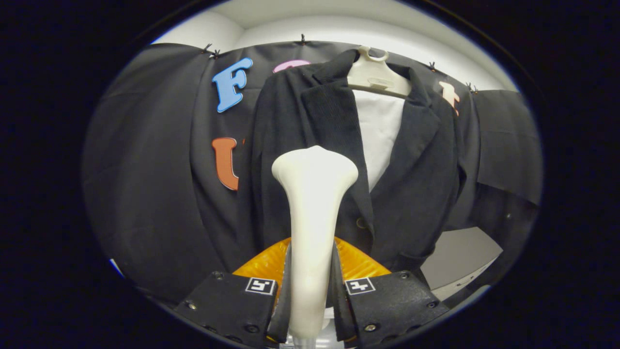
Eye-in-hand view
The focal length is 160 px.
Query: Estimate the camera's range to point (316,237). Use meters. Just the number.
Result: 0.108
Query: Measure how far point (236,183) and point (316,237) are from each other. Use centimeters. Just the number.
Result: 65.7
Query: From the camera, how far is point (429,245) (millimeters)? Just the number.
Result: 202
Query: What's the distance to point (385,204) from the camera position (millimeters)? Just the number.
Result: 200
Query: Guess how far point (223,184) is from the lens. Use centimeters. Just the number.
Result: 66.4
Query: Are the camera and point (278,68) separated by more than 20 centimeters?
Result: Yes
